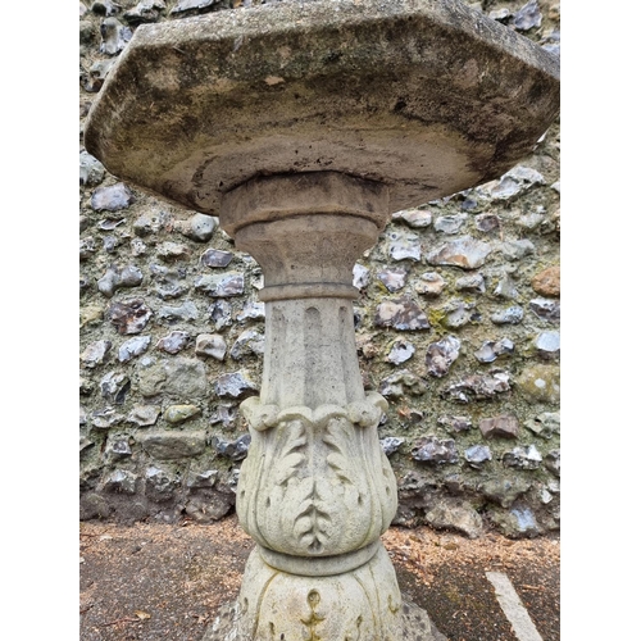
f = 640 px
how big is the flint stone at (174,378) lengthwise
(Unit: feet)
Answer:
0.6 feet.
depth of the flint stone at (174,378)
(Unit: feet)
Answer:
5.3 feet.
